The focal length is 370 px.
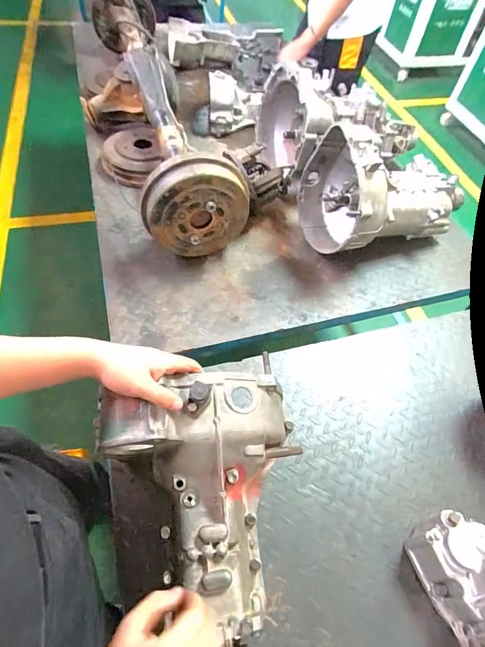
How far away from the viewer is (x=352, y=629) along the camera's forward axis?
1.878ft

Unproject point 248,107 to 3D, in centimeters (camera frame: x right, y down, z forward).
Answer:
(2.1, -81.3, 138.7)

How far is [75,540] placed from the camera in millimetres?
454

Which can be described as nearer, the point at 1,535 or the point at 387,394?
the point at 1,535

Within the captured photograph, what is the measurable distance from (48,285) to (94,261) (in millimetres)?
347

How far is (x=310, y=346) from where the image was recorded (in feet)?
2.871

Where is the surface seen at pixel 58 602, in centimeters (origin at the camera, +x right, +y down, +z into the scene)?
(-18.5, 28.0, 36.9)

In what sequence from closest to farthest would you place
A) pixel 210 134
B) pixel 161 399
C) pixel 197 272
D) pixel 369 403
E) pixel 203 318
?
pixel 161 399, pixel 369 403, pixel 203 318, pixel 197 272, pixel 210 134

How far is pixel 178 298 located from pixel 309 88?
0.661 meters

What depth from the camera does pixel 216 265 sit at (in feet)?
3.288

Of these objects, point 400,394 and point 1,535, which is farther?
point 400,394

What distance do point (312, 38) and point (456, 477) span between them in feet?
5.537

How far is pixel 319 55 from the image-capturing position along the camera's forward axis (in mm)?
1608

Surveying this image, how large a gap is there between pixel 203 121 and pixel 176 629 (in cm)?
154.4

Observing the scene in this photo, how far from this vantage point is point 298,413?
771mm

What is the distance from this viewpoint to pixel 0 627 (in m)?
0.261

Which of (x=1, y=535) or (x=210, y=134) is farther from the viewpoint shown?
(x=210, y=134)

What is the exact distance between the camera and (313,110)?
1.010m

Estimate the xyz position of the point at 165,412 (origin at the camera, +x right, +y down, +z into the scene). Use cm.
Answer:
(-9.8, 11.3, 46.8)

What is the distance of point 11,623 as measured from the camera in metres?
0.270

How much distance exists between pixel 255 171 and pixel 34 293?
1906 mm

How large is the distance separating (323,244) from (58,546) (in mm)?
937

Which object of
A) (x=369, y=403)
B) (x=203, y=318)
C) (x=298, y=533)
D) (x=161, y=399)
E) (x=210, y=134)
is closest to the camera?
(x=161, y=399)
